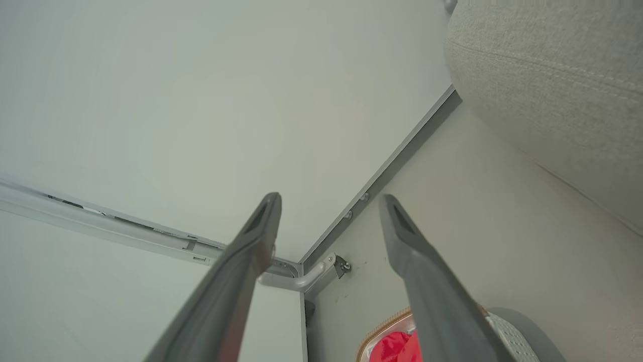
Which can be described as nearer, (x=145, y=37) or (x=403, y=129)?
(x=145, y=37)

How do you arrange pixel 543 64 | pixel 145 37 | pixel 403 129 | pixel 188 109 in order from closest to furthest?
pixel 543 64, pixel 145 37, pixel 188 109, pixel 403 129

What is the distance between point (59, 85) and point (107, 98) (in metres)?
0.100

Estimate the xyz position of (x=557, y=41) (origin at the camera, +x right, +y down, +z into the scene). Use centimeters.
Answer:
(18.5, -10.8, 18.4)

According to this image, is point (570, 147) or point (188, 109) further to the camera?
point (188, 109)

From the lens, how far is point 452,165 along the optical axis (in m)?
0.640

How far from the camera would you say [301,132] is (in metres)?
0.679

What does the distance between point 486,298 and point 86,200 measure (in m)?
1.044

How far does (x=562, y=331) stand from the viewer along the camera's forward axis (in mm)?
346

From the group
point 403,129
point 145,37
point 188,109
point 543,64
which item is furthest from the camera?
point 403,129

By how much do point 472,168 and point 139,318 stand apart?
87.6 cm

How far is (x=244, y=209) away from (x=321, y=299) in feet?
1.433

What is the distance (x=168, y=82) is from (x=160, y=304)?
21.70 inches

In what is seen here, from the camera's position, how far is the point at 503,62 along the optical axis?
0.785 feet

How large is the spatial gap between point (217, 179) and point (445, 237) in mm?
635

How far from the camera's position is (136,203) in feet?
2.405

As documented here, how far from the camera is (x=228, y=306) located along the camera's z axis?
0.211ft

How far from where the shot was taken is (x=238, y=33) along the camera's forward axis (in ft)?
1.728

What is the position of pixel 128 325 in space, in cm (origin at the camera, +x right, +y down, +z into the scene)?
(-44.7, 33.9, 54.8)

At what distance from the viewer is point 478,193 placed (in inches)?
21.56

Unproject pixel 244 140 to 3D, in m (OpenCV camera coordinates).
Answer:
(-0.209, -0.106, 0.673)

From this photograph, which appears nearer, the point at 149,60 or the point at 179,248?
the point at 149,60

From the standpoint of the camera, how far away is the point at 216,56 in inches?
21.40
